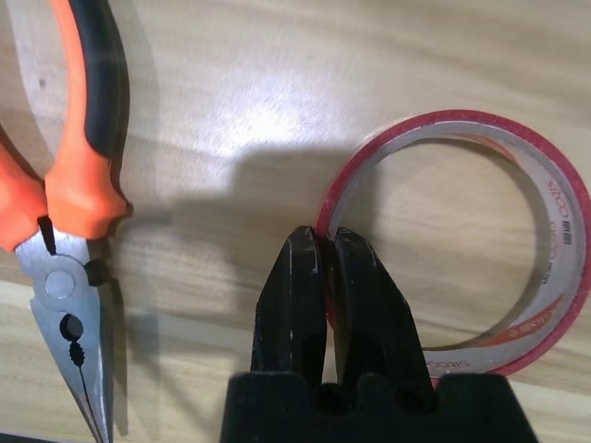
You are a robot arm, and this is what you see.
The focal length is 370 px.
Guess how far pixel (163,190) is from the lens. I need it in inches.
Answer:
5.4
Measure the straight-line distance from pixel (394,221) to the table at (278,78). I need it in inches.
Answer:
2.7
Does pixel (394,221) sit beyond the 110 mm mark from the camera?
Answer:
yes
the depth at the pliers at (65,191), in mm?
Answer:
121
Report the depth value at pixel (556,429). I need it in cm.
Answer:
16.2
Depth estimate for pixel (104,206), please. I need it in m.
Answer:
0.125
